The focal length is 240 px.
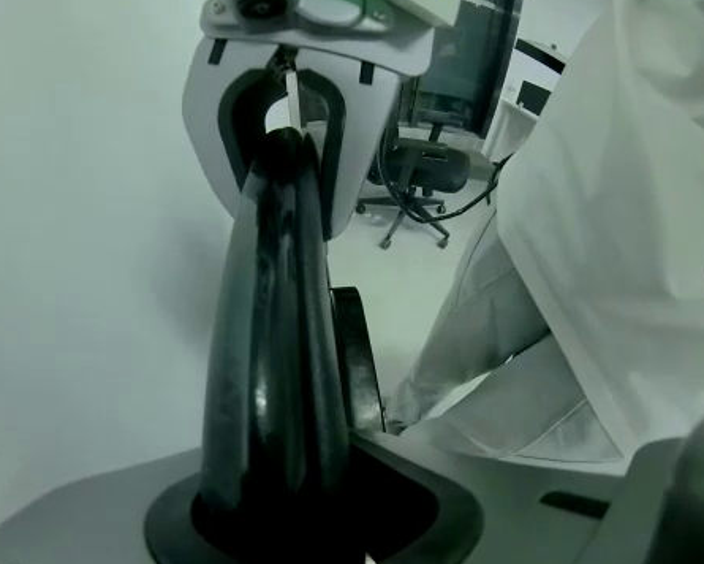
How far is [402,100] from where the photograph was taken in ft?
6.764

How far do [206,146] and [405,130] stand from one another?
8.644 ft

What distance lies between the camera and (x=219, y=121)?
92mm

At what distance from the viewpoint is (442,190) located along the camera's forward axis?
1229 millimetres

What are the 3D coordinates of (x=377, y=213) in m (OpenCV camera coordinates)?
(0.189, -0.503, 1.767)

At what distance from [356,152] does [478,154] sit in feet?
9.577

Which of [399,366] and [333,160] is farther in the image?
[399,366]

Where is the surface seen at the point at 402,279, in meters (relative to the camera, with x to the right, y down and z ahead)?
(0.292, -0.016, 1.396)

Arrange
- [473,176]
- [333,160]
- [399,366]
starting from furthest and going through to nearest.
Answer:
[473,176] → [399,366] → [333,160]

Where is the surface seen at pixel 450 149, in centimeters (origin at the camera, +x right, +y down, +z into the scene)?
(64.6, -85.9, 147.6)

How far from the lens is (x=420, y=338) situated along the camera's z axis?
3.878ft

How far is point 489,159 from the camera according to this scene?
2422 millimetres

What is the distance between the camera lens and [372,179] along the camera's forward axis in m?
1.497

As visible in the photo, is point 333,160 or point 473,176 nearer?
point 333,160

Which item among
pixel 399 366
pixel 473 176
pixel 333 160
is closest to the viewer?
pixel 333 160

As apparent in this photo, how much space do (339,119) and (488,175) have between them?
2.770 metres

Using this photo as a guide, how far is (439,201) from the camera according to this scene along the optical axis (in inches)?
70.02

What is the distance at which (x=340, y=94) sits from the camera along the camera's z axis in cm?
9.2

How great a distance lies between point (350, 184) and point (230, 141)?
6.2 centimetres

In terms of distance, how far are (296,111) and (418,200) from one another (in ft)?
4.157

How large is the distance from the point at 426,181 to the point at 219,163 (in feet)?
4.270

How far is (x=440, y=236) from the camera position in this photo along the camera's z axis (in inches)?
65.51
